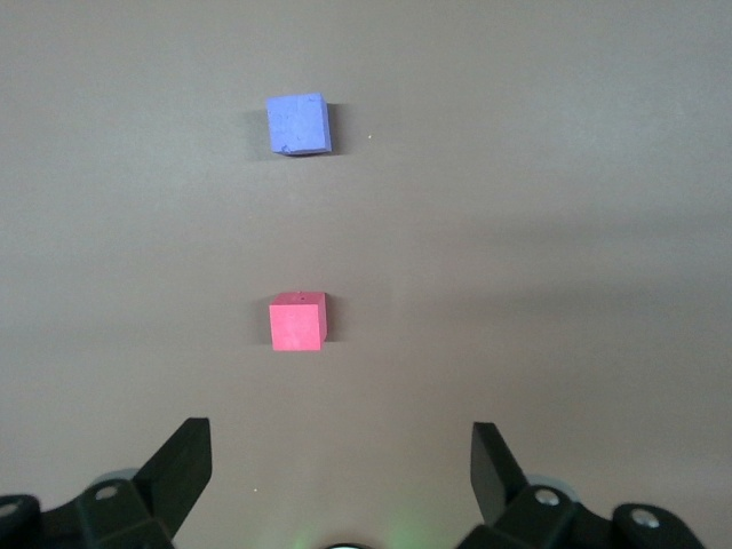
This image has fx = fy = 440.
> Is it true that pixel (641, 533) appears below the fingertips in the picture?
Yes.
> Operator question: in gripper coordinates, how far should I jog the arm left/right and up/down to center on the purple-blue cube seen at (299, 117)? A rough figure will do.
7 cm to the left, 21 cm up.
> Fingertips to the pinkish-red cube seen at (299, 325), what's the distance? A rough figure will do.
38 cm.
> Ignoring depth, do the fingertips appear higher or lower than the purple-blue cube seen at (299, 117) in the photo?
Lower.
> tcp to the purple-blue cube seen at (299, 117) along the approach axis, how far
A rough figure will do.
35 cm.
